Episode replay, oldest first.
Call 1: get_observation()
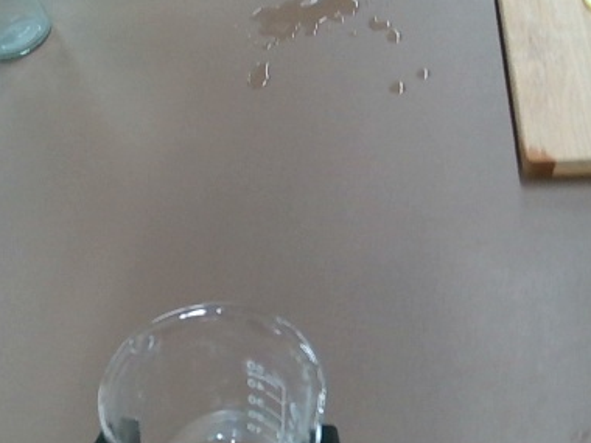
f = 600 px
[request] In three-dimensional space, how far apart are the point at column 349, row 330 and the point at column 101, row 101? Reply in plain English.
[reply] ~11.8 inches
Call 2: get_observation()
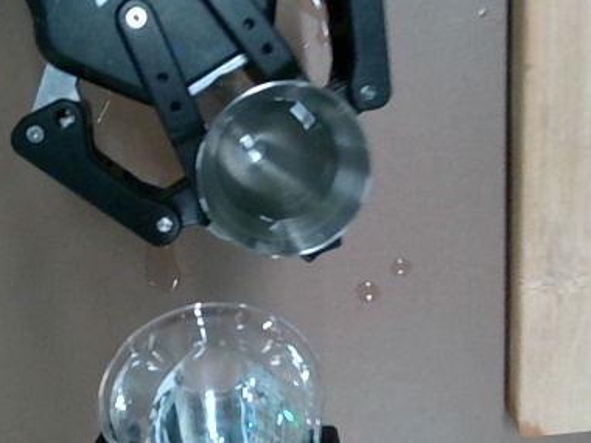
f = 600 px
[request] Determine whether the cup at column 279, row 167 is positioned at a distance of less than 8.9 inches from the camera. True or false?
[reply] true
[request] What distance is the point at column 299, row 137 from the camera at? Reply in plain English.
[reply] Maybe 6.1 inches.
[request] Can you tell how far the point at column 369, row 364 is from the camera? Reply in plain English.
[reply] 13.4 inches or so.
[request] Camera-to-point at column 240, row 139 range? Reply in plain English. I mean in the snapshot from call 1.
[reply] The point at column 240, row 139 sits about 17.4 inches away.
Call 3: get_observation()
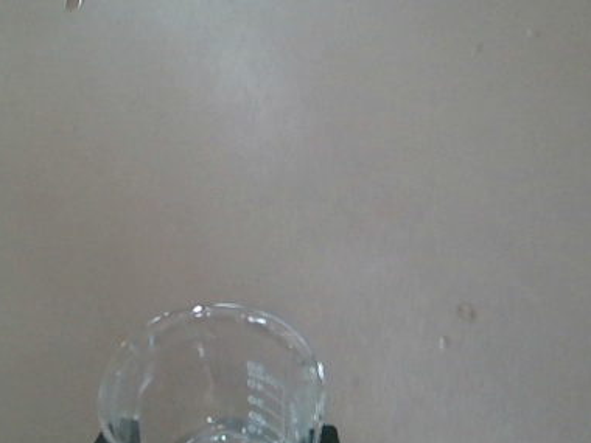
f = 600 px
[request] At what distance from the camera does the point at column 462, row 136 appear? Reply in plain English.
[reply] 11.0 inches or so.
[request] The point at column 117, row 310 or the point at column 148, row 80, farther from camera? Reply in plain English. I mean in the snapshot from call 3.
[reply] The point at column 148, row 80 is more distant.
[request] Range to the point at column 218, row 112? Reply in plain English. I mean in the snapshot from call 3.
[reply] Maybe 13.1 inches.
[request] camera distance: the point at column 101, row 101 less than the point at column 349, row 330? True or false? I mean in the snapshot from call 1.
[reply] false
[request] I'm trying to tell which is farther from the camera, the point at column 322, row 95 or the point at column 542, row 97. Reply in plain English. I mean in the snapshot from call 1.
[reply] The point at column 322, row 95 is the more distant one.
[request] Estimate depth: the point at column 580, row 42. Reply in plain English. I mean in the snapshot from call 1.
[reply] Depth: 16.1 inches.
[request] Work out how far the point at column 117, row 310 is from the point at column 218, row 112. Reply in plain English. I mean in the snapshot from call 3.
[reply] It's about 5.2 inches.
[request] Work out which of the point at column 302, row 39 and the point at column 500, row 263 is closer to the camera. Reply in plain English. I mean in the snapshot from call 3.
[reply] the point at column 500, row 263
